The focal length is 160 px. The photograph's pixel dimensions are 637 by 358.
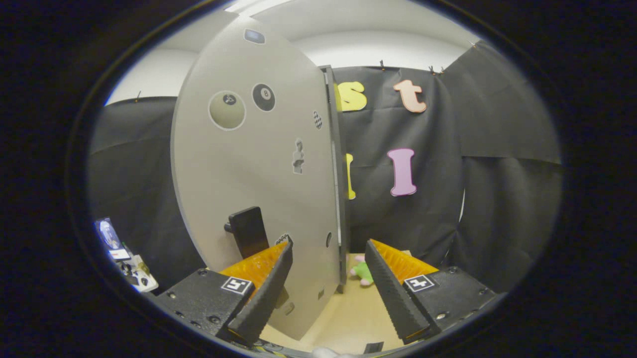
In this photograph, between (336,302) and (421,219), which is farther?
(421,219)

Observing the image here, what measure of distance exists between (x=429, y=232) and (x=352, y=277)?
0.645m

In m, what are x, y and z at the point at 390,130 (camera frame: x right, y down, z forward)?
(0.401, -0.378, 0.867)

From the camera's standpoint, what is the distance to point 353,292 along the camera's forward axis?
1.806ft

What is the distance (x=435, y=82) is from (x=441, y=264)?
1.564 m

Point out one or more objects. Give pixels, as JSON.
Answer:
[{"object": "small black-and-white chequered sticker", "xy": [317, 119]}, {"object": "light tan counter", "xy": [348, 318]}, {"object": "larger dull olive-beige disc", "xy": [227, 110]}, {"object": "shoe cabinet door", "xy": [249, 199]}, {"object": "black round sticker", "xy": [263, 97]}, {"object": "black handle", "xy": [248, 231]}]

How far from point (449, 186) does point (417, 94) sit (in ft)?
2.342

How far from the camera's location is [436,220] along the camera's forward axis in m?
0.872

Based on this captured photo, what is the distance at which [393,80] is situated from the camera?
78.7 cm

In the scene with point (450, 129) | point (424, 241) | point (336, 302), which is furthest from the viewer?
point (424, 241)

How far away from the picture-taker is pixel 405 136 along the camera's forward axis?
2.781 feet

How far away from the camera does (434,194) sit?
85.4cm

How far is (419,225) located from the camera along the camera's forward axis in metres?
0.912

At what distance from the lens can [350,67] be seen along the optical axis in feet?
2.754

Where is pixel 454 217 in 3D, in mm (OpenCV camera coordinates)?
(893, 246, 823)

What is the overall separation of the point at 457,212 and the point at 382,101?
966 mm

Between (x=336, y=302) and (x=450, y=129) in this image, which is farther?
(x=450, y=129)

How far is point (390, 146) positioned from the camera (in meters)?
0.885
